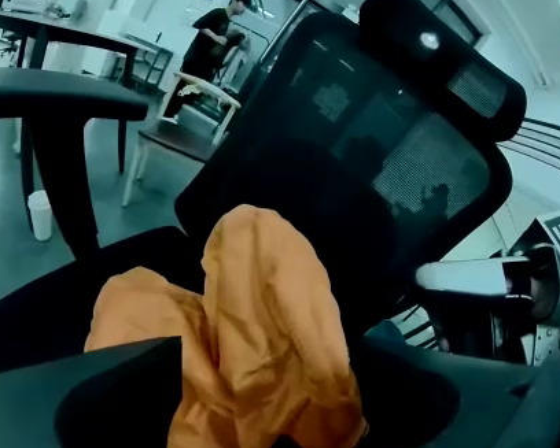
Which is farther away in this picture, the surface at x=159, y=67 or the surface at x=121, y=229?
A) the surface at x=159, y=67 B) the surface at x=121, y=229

A)

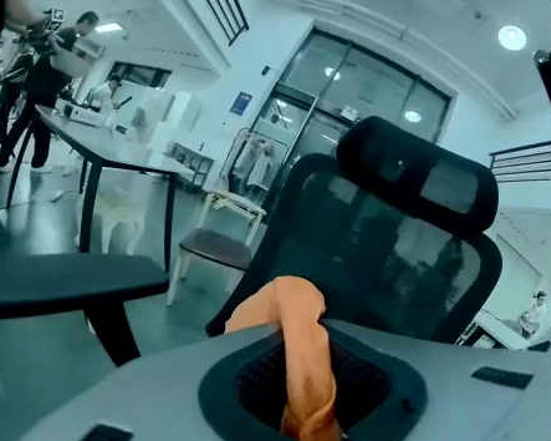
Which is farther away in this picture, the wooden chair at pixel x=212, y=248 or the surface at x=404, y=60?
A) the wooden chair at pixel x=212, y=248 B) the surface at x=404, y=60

B)

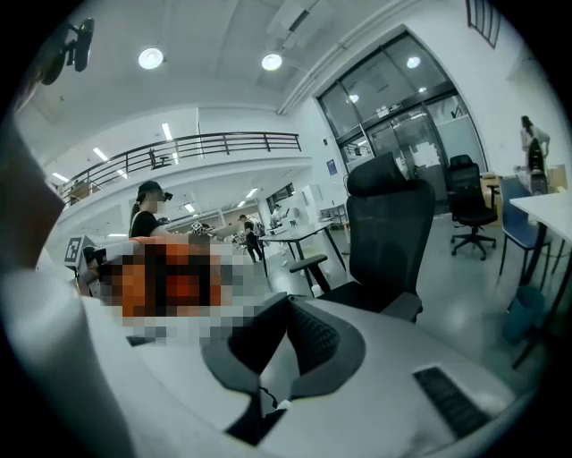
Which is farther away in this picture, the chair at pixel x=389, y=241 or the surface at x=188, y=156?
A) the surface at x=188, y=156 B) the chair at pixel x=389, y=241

A)

